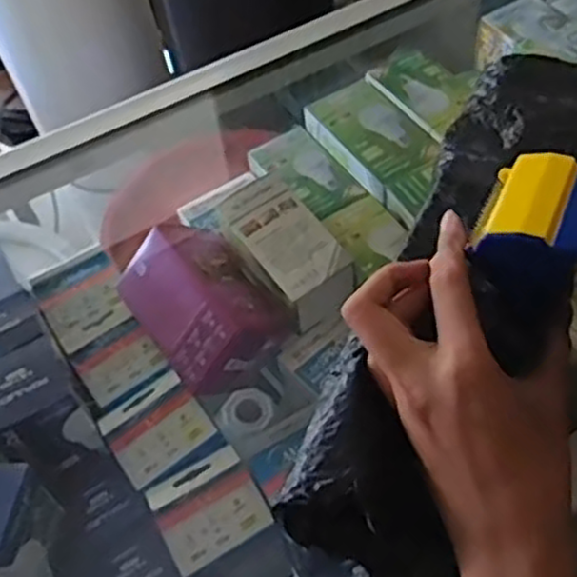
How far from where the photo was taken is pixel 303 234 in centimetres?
52.8

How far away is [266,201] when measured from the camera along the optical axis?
0.543m

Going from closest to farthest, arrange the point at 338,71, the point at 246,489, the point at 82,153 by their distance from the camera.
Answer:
the point at 246,489 → the point at 82,153 → the point at 338,71

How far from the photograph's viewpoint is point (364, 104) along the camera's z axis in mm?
614

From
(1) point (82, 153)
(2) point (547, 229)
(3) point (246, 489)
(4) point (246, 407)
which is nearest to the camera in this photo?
(2) point (547, 229)

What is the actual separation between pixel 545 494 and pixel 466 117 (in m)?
0.232

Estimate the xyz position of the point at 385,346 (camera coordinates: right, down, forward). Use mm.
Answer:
(39, 23, 295)

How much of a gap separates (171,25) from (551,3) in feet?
1.591

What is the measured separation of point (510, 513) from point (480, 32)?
20.44 inches

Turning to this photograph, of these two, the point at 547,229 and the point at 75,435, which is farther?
the point at 75,435

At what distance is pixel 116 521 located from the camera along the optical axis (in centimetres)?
51.4

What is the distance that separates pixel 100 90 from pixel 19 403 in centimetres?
71.6

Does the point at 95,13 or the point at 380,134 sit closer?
the point at 380,134

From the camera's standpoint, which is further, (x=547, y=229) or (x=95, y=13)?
(x=95, y=13)

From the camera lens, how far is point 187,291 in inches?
20.58

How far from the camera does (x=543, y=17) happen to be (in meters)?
0.649

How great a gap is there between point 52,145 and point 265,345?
209 millimetres

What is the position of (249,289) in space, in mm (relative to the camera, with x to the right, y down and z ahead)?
(-27, 1, 538)

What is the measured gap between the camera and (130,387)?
53.6 cm

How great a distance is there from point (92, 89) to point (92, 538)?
0.738m

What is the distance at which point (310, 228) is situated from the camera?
53.1 centimetres

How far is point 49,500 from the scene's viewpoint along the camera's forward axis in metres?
0.460

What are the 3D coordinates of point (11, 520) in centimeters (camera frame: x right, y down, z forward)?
(-14.9, 12.5, 42.7)
